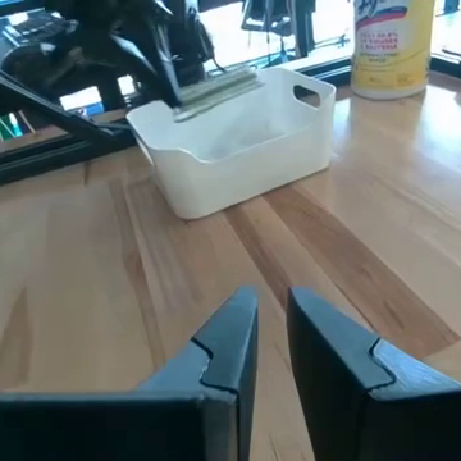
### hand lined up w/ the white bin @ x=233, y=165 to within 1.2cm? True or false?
false

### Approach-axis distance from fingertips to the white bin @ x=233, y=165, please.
approximately 29.1cm

